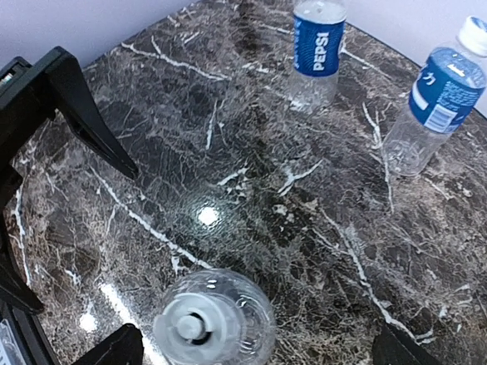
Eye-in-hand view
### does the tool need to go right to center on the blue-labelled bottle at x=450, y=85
yes

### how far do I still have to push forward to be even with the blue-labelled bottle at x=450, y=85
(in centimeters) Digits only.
15.3

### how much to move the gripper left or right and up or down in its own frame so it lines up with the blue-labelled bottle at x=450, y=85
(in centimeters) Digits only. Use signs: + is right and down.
16.3, -9.3

